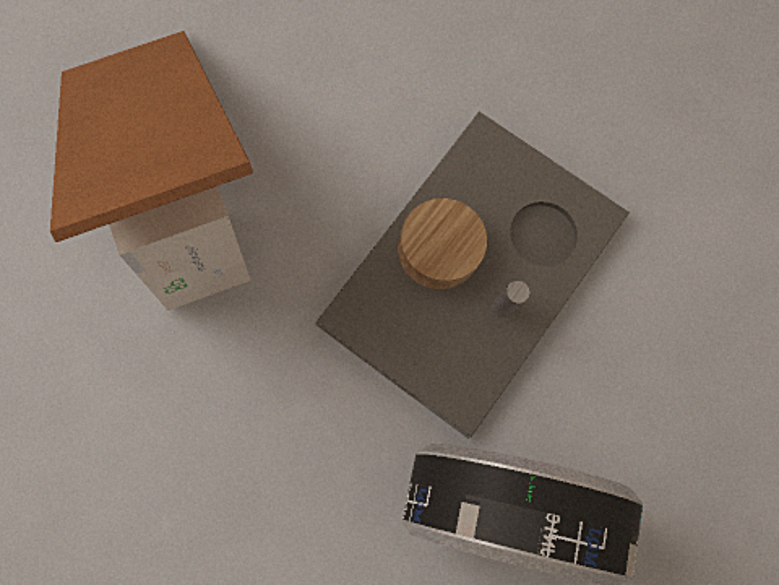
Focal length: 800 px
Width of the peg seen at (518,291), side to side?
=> About 0.009 m
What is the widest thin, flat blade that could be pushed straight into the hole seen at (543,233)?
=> About 0.031 m
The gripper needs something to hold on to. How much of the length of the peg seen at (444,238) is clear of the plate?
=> About 0.016 m
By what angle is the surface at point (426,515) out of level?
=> About 61°
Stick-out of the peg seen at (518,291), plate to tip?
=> About 0.030 m
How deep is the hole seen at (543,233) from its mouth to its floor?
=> About 0.004 m
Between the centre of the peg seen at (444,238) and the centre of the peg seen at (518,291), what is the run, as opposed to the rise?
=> About 0.039 m
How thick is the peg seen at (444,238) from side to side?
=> About 0.037 m
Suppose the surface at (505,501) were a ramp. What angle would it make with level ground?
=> About 19°
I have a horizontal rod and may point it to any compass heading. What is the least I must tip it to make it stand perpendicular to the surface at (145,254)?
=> About 1°
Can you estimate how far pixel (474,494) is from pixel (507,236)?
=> About 0.137 m
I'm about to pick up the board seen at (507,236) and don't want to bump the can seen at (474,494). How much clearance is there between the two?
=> About 0.010 m
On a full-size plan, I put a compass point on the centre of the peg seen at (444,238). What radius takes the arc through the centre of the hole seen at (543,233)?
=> About 0.049 m
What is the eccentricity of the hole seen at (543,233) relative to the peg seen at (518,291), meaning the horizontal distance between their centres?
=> About 0.040 m
